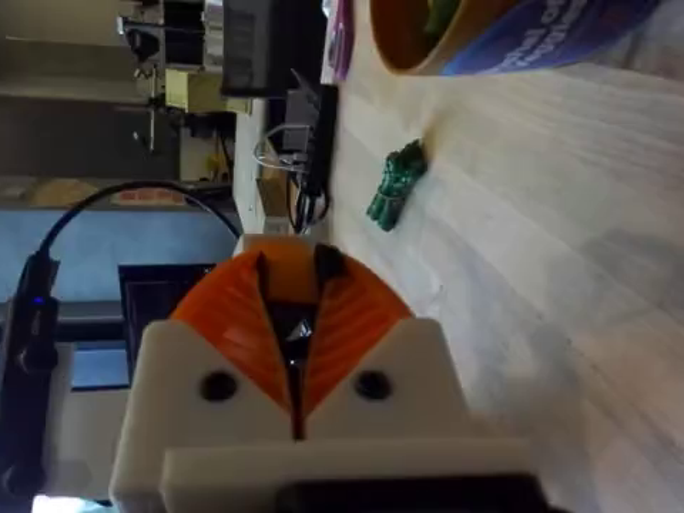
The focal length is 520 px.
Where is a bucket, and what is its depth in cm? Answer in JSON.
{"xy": [505, 36], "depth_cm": 24.4}
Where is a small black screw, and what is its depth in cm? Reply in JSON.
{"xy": [372, 382], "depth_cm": 12.7}
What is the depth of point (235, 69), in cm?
212.9
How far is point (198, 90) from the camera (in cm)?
265.6
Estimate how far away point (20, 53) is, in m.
6.380
